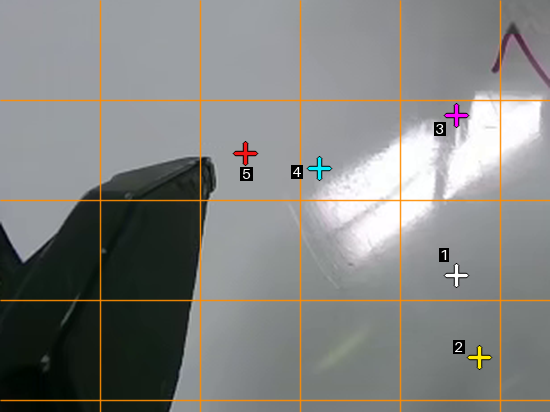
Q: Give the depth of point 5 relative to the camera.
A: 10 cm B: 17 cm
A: B: 17 cm
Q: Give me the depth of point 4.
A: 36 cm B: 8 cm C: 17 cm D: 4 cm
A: C: 17 cm
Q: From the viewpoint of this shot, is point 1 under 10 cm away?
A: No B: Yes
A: A: No
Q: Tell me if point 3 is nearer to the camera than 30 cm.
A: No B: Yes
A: B: Yes
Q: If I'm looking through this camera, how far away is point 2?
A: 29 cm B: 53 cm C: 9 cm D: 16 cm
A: D: 16 cm
